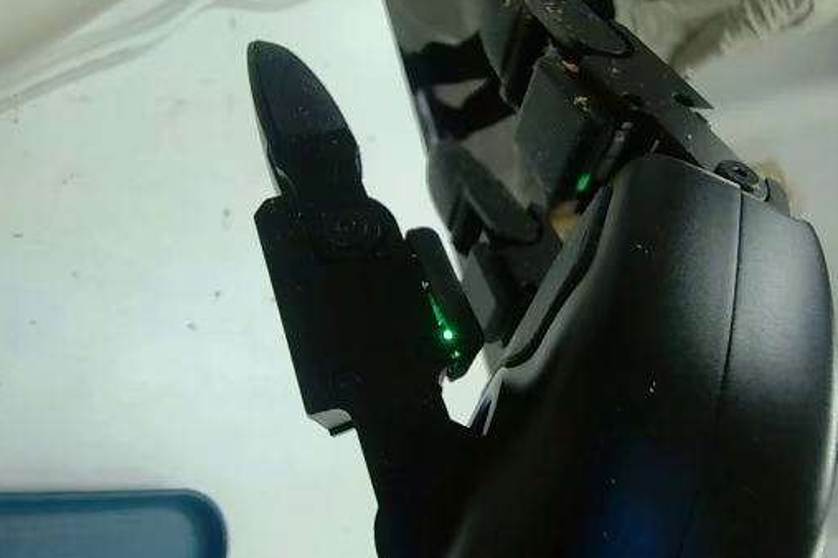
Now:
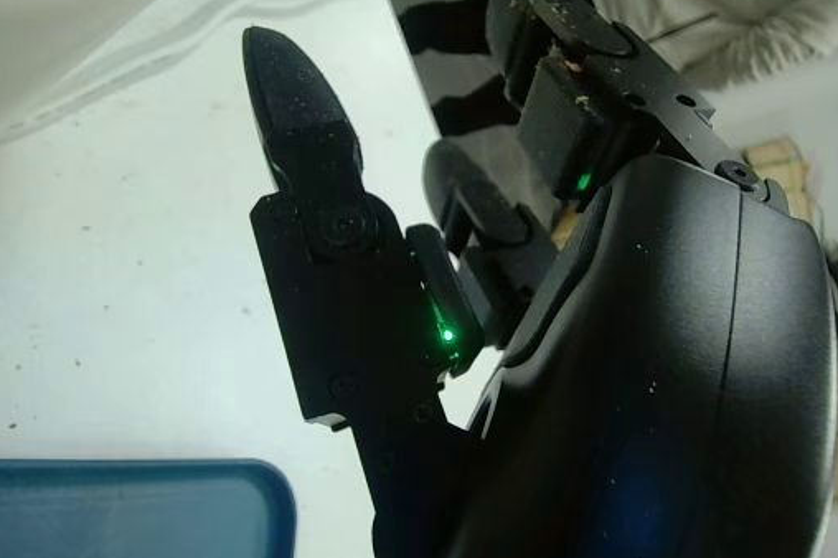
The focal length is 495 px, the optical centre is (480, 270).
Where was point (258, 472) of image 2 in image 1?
[189, 503]
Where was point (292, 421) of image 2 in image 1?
[234, 445]
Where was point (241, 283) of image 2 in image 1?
[190, 296]
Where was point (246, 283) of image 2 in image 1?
[196, 296]
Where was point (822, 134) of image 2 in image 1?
[808, 163]
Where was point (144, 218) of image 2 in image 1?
[85, 225]
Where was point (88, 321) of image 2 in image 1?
[10, 338]
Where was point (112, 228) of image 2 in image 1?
[47, 236]
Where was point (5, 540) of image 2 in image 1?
out of view
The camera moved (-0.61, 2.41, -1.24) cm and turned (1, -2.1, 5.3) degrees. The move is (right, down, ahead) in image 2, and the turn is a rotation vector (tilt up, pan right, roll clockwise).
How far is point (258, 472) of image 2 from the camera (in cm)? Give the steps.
Same point in image 1: (189, 503)
Lens distortion: small
With the camera's turn undone = (189, 503) rotated by (-1, 2.1, -5.3) degrees = (233, 534)
Parallax in y = 534 - 472 = 62 px
Pixels from centre = 534 - 270 = 264 px
Depth = (focal length · move down - pixels from centre · move ahead) / parallax = (495 · 2.41 - 264 · (-1.24)) / 62 = (1192.95 - (-327.36)) / 62 = 1520.31 / 62 = 24.5 cm
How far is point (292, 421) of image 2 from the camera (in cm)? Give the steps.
Same point in image 1: (234, 445)
Lens distortion: small
With the camera's turn undone = (234, 445) rotated by (-1, 2.1, -5.3) degrees = (272, 473)
Parallax in y = 473 - 421 = 52 px
Pixels from centre = 473 - 270 = 203 px
Depth = (focal length · move down - pixels from centre · move ahead) / parallax = (495 · 2.41 - 203 · (-1.24)) / 52 = (1192.95 - (-251.72)) / 52 = 1444.67 / 52 = 27.8 cm
